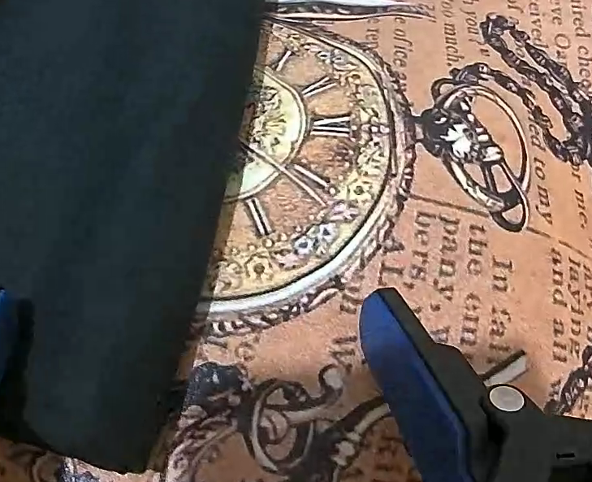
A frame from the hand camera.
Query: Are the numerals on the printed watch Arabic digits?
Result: No, the printed watch has Roman numerals.
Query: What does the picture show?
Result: A gripper with blue-padded fingers is over a brown printed surface with a vintage pocket watch design, partly covered by a dark piece of cloth or similar flat material.
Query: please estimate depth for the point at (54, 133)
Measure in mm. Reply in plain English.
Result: The distance from the camera to the point at (54, 133) is 136 mm.
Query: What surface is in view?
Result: A brown surface printed with vintage designs and text
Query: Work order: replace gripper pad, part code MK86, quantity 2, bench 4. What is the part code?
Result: MK86
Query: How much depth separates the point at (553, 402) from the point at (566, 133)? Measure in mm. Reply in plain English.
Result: The offset in depth of the point at (566, 133) relative to the point at (553, 402) is 53 mm.
